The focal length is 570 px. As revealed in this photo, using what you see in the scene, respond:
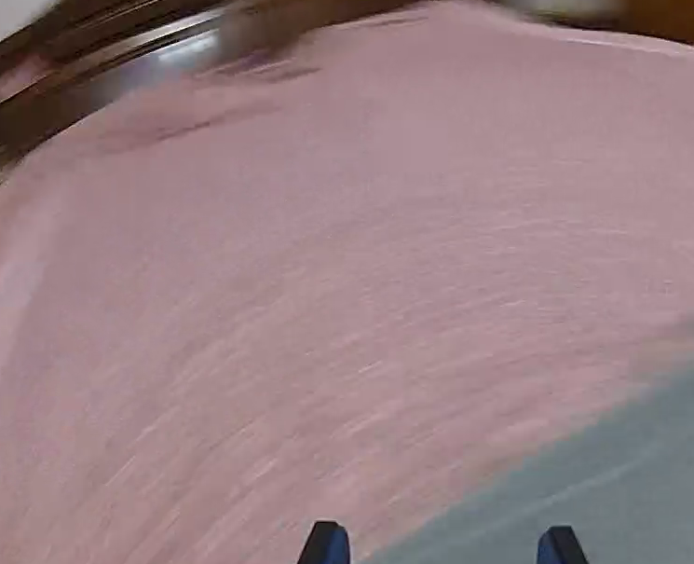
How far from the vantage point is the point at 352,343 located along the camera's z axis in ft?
1.06

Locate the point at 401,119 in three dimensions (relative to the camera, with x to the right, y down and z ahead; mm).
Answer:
(65, -213, 731)

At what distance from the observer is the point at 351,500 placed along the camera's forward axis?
0.729 feet

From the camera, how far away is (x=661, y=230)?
33.0 cm

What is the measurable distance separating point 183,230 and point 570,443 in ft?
1.57

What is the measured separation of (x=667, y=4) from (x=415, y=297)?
8.087 feet

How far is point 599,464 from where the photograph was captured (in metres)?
0.19

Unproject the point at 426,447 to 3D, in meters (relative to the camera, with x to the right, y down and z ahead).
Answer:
(0.033, 0.070, 0.236)

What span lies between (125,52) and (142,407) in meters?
1.73

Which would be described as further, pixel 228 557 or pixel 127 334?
pixel 127 334

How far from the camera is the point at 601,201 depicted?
388 mm

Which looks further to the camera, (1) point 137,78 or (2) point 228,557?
(1) point 137,78

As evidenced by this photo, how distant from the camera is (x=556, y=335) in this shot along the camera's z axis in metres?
0.27

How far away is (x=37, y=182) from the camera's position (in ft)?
4.13

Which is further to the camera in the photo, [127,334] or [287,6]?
[287,6]

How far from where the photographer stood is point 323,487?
0.23 m

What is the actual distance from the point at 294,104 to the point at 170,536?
0.94m
